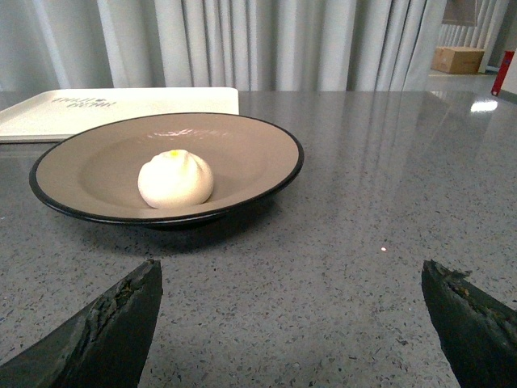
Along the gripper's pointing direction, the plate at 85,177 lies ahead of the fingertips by 0.175 metres.
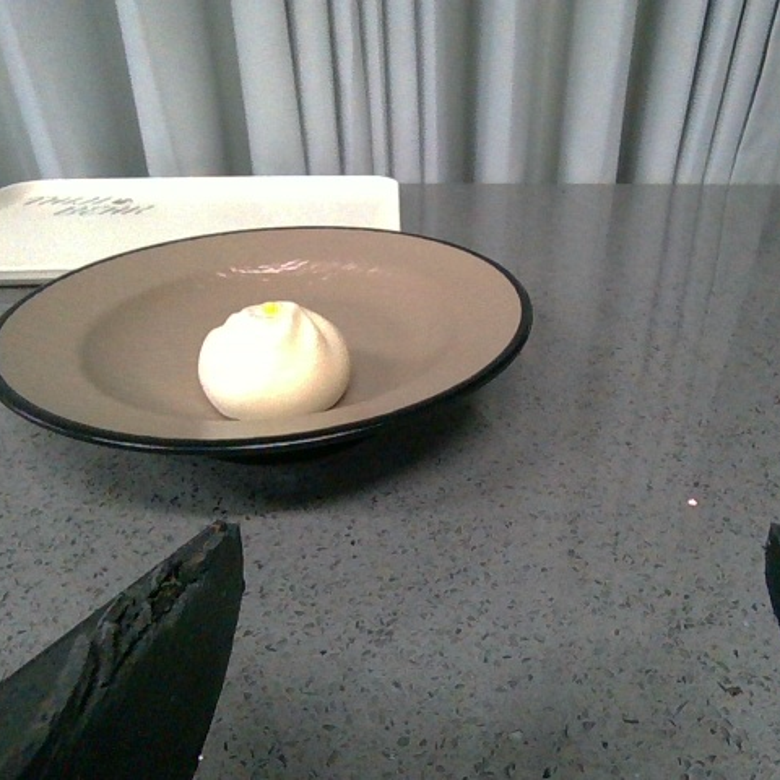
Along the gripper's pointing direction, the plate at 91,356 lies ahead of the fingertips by 0.176 metres.
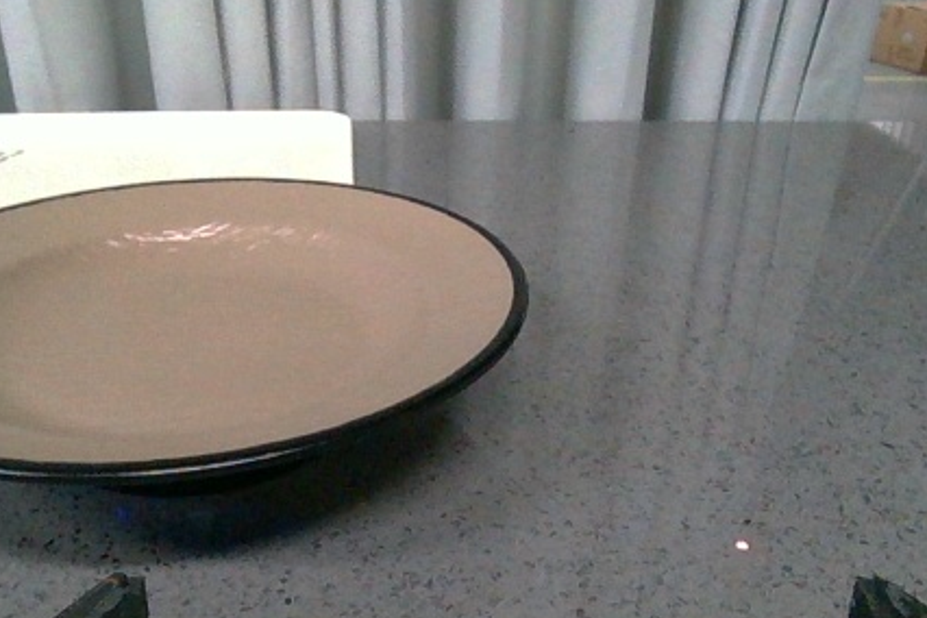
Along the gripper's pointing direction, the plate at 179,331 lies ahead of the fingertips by 0.219 metres.
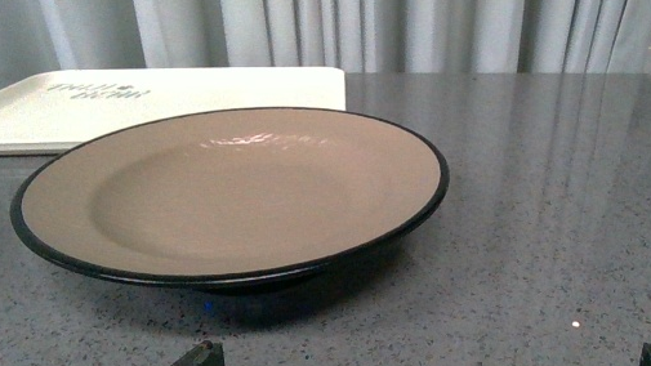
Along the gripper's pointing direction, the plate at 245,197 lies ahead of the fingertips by 0.219 metres.
